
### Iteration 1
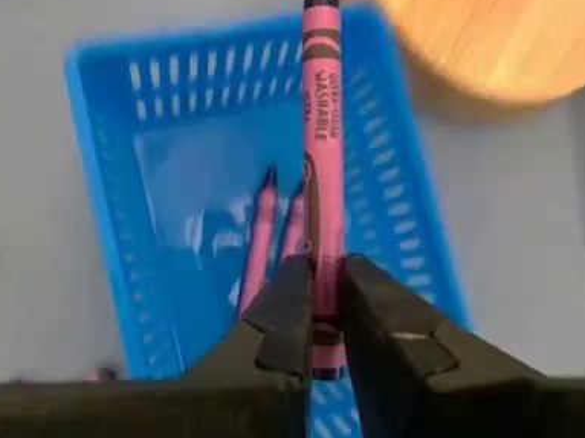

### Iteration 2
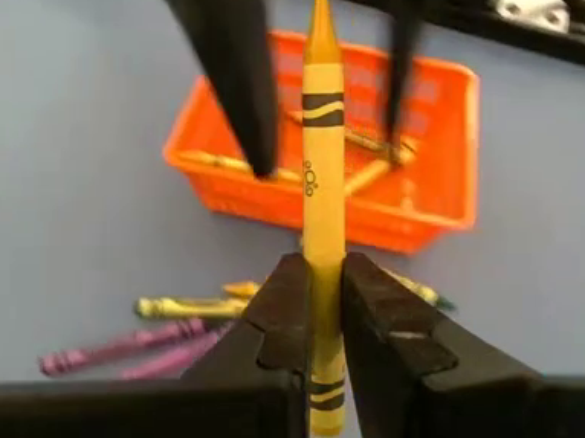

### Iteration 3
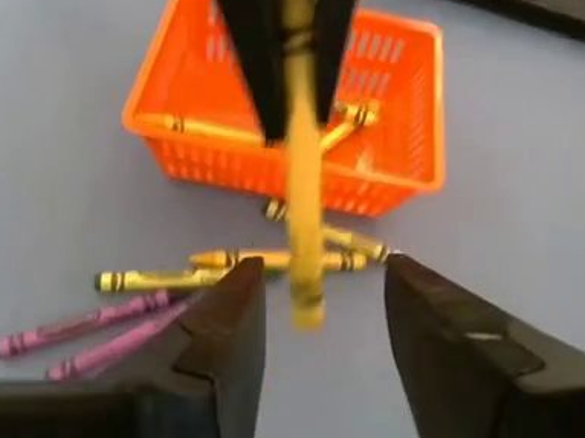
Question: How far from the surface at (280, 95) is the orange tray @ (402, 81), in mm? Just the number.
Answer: 210

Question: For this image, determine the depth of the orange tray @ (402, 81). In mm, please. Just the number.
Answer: 302

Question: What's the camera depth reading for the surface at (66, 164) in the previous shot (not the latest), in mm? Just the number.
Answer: 307

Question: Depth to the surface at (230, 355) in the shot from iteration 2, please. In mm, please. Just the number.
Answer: 65

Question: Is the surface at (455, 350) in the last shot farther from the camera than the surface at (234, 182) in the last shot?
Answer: Nope.

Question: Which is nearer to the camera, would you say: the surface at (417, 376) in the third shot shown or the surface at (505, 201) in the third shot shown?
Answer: surface at (417, 376) in the third shot shown

